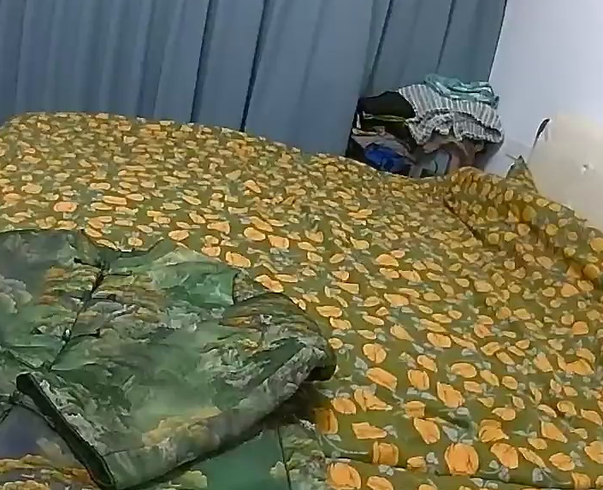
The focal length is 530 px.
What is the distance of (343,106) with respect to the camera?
2.493 metres

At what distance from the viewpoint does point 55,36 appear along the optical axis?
2.136 m

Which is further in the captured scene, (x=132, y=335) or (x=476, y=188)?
(x=476, y=188)

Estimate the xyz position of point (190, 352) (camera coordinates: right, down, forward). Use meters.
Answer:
(-0.114, 0.111, 0.523)

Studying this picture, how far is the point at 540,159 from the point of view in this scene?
1.812 m

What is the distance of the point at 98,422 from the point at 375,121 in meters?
2.366

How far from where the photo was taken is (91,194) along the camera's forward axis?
1017 mm

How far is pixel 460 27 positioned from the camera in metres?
2.525

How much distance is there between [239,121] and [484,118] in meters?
1.189

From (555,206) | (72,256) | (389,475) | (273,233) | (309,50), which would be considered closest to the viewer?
(389,475)

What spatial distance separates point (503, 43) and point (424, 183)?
1194 millimetres

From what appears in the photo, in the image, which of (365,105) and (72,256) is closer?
(72,256)

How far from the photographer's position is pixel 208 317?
0.613m

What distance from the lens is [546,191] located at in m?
1.708

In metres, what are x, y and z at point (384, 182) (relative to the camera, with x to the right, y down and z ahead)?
(0.292, -0.227, 1.831)

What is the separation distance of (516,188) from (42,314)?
133.5 centimetres

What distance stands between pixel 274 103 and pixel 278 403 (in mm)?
2169

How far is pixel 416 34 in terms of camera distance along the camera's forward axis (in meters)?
2.514

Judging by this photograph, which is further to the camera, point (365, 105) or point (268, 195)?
point (365, 105)

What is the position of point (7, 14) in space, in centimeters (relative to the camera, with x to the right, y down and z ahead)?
(-125.6, -118.3, 202.9)

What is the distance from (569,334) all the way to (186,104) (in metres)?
1.965

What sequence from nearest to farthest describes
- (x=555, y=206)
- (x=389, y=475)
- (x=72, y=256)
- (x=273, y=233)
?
(x=389, y=475) → (x=72, y=256) → (x=273, y=233) → (x=555, y=206)

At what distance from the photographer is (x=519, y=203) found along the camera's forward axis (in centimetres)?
142.4
